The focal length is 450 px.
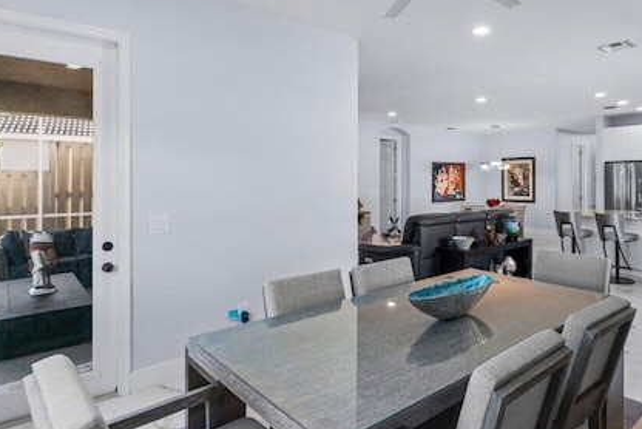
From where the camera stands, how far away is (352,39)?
3.88 metres

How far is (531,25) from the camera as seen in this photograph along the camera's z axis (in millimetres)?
3326

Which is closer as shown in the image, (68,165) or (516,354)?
(516,354)

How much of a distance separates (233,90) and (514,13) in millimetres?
2182

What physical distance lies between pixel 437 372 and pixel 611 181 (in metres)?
8.02

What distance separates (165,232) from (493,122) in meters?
7.69

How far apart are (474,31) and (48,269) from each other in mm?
3499

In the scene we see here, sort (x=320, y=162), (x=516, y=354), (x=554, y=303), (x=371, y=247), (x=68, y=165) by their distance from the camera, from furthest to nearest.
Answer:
(x=371, y=247), (x=320, y=162), (x=68, y=165), (x=554, y=303), (x=516, y=354)

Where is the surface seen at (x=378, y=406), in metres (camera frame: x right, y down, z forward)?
(0.17, 0.52, 1.25)

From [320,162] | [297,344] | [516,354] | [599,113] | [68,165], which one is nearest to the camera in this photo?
[516,354]

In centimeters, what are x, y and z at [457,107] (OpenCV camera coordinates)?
(233, -182, 720)

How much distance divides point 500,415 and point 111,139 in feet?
8.91

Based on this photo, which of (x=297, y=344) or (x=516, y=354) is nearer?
(x=516, y=354)

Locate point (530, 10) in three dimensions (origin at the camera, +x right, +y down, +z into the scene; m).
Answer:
(1.56, -1.52, 3.03)

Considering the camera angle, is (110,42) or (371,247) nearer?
(110,42)

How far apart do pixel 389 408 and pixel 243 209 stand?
2.36 m

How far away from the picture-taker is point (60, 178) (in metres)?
2.90

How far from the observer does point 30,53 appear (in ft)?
9.01

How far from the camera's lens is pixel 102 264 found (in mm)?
3011

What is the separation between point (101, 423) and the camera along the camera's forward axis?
109 centimetres

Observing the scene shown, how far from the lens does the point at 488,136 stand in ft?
37.0

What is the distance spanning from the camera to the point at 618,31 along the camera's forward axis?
3336mm

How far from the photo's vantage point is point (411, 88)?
5.90m
